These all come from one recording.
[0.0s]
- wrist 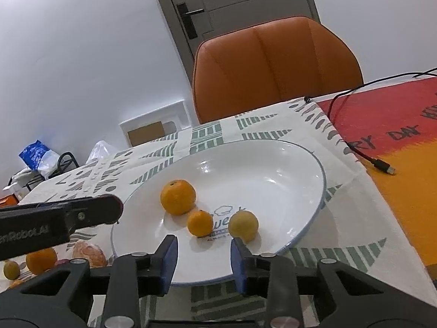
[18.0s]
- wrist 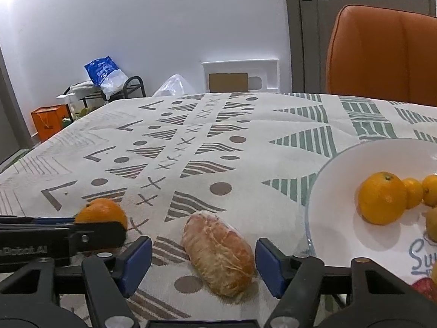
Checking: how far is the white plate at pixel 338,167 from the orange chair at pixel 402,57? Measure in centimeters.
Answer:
57.7 centimetres.
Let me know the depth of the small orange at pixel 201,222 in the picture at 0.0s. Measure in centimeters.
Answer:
25.1 centimetres.
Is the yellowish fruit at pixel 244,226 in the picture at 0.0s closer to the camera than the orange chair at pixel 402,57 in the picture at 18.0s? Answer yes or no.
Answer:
Yes.
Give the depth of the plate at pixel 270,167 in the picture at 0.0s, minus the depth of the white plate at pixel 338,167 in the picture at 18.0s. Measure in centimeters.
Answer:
10.4 centimetres.
